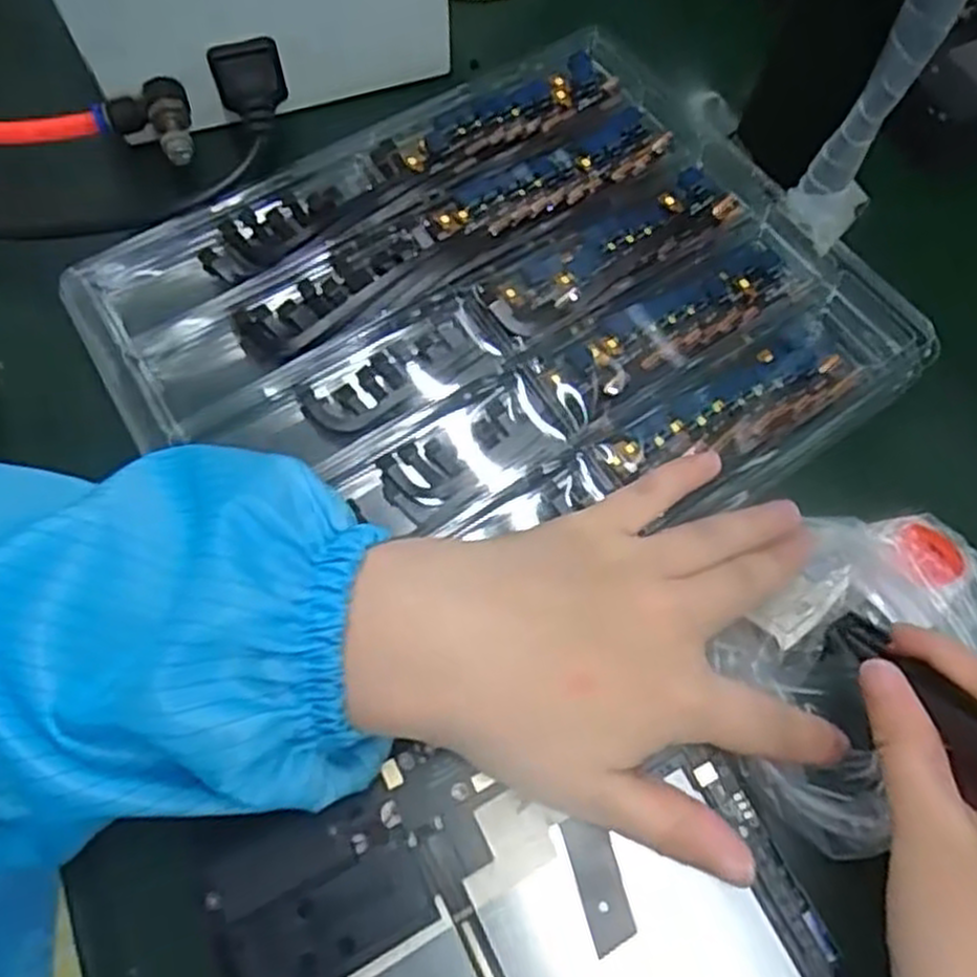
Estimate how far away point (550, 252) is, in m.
0.319
